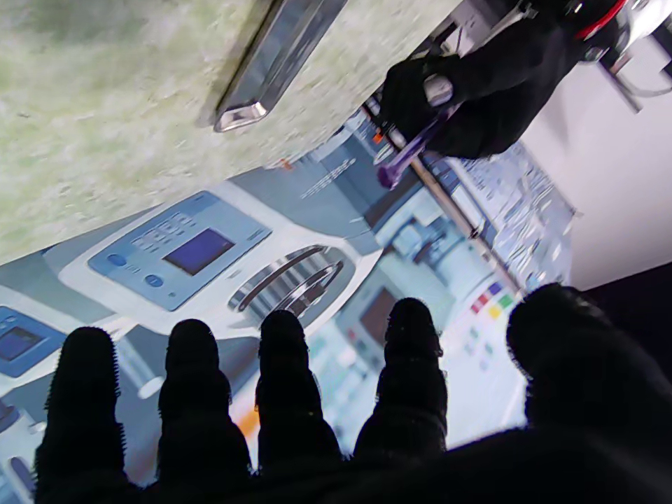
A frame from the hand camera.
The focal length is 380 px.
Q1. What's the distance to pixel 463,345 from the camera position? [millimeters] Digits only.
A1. 1128

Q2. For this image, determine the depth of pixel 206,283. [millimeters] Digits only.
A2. 696

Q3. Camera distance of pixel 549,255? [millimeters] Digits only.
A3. 2143

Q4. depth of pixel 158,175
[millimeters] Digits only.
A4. 550

